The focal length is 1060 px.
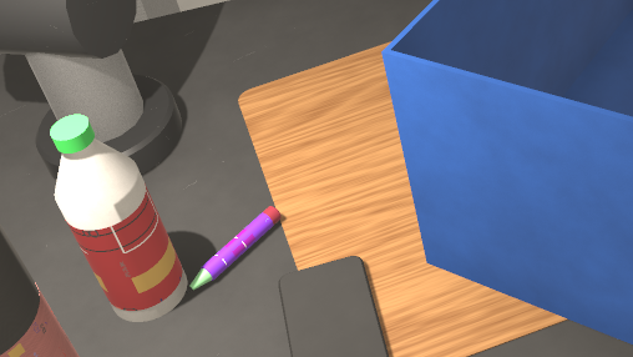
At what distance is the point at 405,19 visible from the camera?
3.753 ft

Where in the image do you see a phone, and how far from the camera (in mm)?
(335,341), 829 mm

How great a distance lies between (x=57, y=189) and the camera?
2.716 ft

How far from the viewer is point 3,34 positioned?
0.949 metres

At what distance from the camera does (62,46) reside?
3.080 ft

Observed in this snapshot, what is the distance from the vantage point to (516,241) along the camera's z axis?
0.781 m

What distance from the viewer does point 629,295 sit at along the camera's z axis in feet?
2.425

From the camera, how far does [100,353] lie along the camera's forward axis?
88.7cm

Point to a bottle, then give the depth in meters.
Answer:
(116,224), 0.828 meters

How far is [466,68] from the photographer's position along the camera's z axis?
0.827 meters
